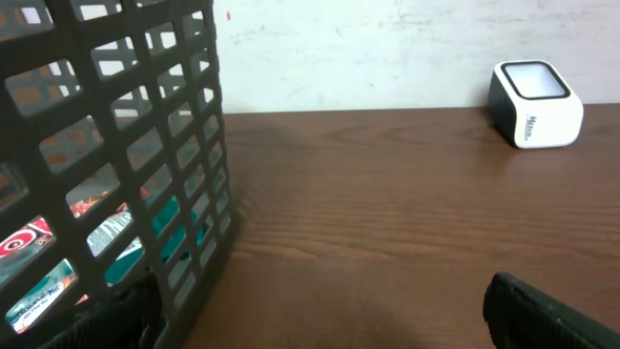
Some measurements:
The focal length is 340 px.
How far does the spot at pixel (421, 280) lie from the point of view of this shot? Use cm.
29.4 cm
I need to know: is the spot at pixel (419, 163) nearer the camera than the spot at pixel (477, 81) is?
Yes
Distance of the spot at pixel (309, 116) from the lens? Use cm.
60.8 cm
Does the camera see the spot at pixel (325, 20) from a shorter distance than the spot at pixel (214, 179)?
No
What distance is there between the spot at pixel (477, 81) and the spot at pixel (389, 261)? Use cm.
39.7 cm
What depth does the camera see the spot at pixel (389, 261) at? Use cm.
31.5 cm
